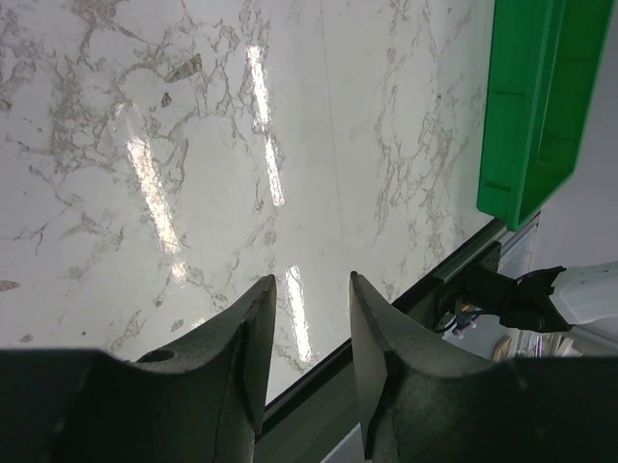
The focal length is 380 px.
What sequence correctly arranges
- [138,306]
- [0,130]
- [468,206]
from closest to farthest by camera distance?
[0,130] → [138,306] → [468,206]

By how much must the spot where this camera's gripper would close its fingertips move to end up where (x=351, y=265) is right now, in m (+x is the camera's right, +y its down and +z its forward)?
(0.040, 0.015, 0.238)

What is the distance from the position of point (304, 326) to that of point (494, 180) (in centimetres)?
33.8

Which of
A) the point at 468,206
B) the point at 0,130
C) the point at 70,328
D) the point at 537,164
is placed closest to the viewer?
the point at 0,130

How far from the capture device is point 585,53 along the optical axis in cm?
56.1

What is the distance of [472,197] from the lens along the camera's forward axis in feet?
1.763

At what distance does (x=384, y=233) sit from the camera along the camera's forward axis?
0.411m

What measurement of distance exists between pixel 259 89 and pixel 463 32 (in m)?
0.272

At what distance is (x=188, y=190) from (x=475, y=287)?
48.7 cm

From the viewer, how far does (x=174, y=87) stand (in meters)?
0.216

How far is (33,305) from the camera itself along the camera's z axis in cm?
20.0

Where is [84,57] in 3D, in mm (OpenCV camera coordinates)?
(-113, -86, 183)

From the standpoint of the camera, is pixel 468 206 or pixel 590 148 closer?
pixel 468 206

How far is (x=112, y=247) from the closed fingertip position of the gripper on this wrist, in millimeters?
136

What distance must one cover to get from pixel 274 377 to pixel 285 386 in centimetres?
2.3

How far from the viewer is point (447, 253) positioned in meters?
0.538

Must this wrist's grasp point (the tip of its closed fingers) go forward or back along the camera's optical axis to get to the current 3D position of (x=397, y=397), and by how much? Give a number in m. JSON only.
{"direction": "back", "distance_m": 0.089}

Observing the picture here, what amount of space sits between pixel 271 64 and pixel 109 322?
19.7cm

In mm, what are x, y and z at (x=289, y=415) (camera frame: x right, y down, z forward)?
(-26, 188, 388)

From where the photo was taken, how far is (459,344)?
2.225ft

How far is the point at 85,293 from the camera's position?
0.217 meters

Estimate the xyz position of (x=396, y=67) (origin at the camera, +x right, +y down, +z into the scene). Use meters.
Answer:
(0.074, -0.151, 0.342)

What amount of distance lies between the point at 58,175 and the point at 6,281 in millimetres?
60

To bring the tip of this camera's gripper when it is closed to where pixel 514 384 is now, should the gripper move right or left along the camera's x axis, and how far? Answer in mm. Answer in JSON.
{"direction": "right", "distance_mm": 19}

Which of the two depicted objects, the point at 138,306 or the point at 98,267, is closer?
the point at 98,267

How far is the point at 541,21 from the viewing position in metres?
0.392

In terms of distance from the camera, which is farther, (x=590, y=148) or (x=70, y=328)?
(x=590, y=148)
